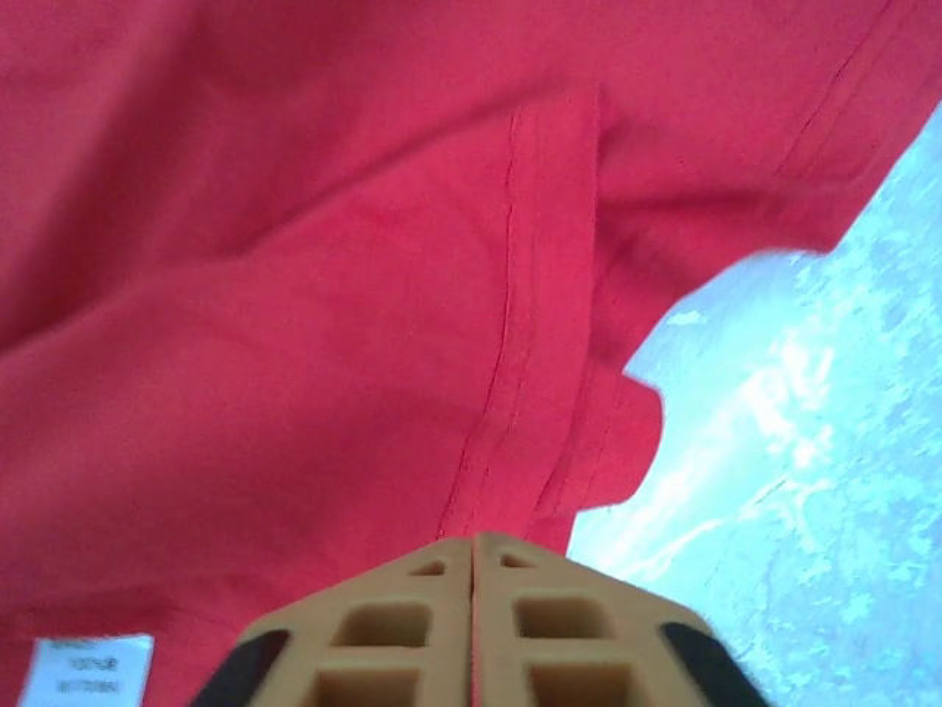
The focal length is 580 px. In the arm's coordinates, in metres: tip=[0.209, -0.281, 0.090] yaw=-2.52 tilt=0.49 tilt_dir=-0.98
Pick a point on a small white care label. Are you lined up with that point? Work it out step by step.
Small white care label: at (91, 669)
Spot straight below the gripper: (465, 487)
Error right in the picture: about -0.109 m
Error up in the picture: about -0.057 m
Picture right, in the arm's axes = (cos(yaw), sin(yaw)) = (cos(-2.52), sin(-2.52)) = (-0.813, -0.582)
Picture up, in the arm's axes = (-sin(yaw), cos(yaw)) = (0.582, -0.813)
Move = error right * picture right + error up * picture up = -0.109 * (-0.813, -0.582) + (-0.057) * (0.582, -0.813) = (0.055, 0.110) m
Target = tip + move = (0.209, -0.281) + (0.055, 0.110) = (0.264, -0.171) m
Distance to move = sqrt(0.055^2 + 0.110^2) = 0.123 m
Lined up (within 0.02 m)? 0.123 >= 0.02, so no
